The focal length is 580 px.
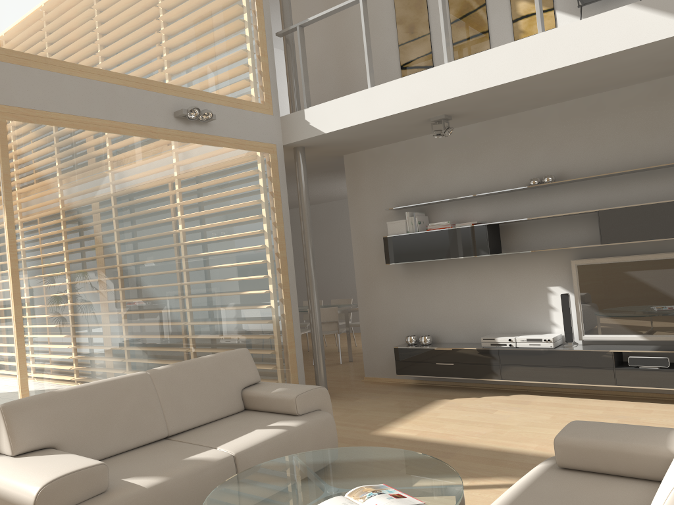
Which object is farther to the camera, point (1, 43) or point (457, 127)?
point (457, 127)

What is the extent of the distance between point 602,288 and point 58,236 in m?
4.47

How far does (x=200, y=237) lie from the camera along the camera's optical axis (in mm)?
5156

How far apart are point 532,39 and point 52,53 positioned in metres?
3.57

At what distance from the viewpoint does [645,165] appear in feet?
16.4

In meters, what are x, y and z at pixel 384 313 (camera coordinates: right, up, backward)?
(0.54, -0.71, -6.73)

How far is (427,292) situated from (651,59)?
121 inches

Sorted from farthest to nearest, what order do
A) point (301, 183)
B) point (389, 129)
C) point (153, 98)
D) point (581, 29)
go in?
point (301, 183) > point (389, 129) > point (153, 98) > point (581, 29)

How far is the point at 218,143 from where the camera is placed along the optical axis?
17.8 feet

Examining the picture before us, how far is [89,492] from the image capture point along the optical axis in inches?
108

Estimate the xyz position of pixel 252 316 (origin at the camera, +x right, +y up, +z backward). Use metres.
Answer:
(-0.80, -0.61, -5.55)

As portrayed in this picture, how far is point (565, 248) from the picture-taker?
5139mm

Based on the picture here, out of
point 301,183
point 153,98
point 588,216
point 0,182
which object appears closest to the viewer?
point 0,182

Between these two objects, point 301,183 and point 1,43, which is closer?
point 1,43

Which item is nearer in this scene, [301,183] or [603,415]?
[603,415]

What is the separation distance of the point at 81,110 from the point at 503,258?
4010 mm

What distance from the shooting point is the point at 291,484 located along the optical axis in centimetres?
281

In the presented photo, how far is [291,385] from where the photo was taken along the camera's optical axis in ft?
13.7

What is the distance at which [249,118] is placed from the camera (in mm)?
5748

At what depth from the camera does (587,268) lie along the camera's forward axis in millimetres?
5232

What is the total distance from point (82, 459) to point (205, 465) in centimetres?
61

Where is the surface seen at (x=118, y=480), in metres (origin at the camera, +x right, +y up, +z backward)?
(-1.11, -1.15, -2.95)

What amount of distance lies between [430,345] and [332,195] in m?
5.33
